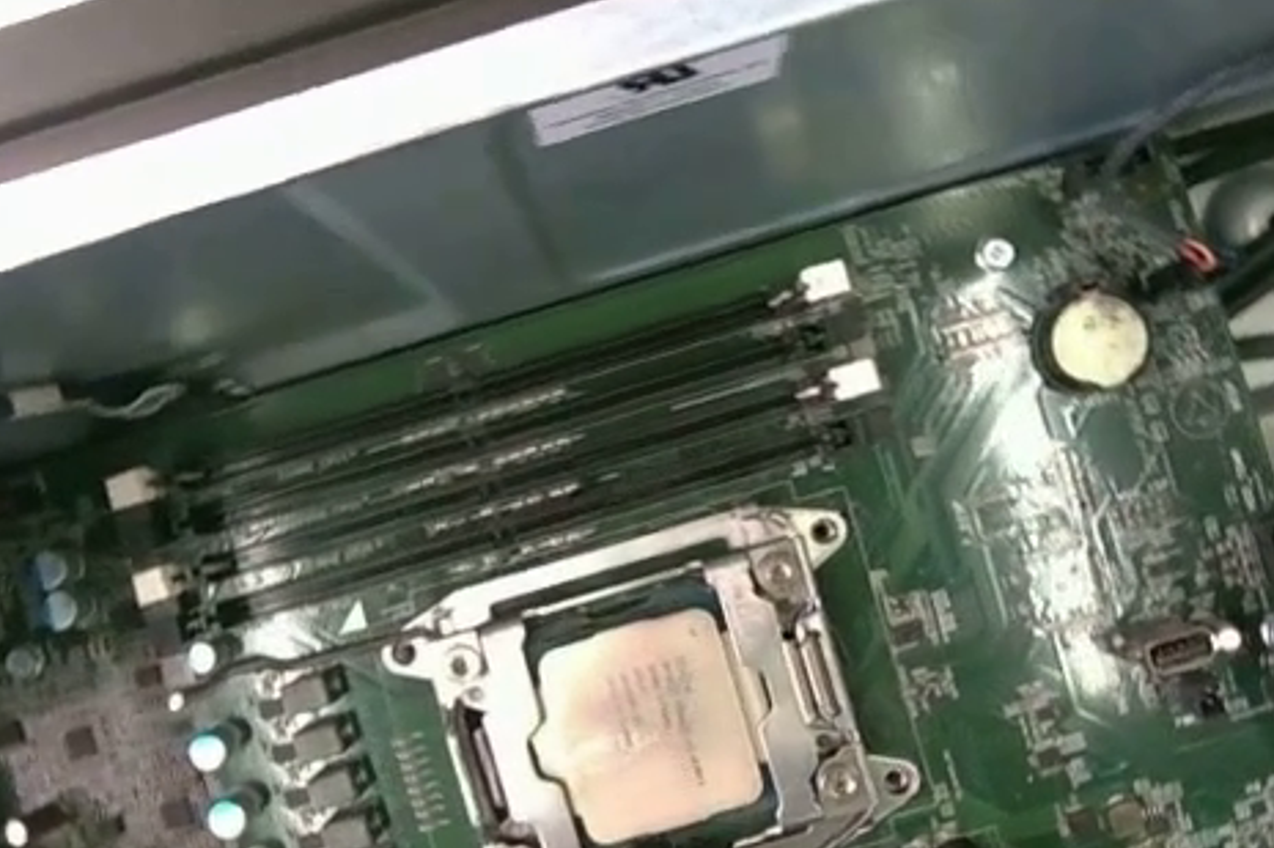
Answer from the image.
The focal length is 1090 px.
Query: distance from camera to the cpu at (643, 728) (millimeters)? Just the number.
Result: 226
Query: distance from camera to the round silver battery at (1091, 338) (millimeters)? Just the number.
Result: 227
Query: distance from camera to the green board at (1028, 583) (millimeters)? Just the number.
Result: 233
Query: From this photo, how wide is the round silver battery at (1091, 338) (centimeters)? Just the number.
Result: 2.2
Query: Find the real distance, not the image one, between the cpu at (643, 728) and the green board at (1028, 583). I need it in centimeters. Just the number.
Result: 8.8
